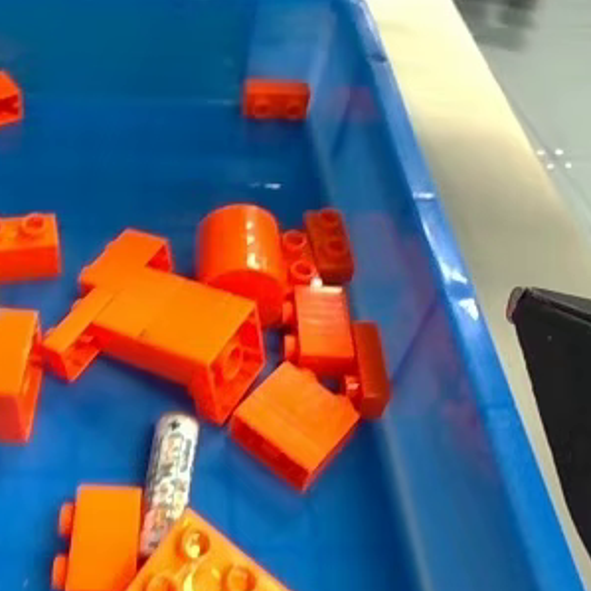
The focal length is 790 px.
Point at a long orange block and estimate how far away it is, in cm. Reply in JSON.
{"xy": [295, 425], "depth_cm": 23.3}
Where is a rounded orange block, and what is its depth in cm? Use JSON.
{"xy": [242, 261], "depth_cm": 25.5}
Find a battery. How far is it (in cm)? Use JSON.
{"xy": [167, 489], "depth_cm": 21.6}
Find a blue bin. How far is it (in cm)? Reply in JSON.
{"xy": [425, 544], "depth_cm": 21.4}
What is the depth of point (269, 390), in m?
0.24
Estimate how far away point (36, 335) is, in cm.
23.9
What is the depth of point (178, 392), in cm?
25.3
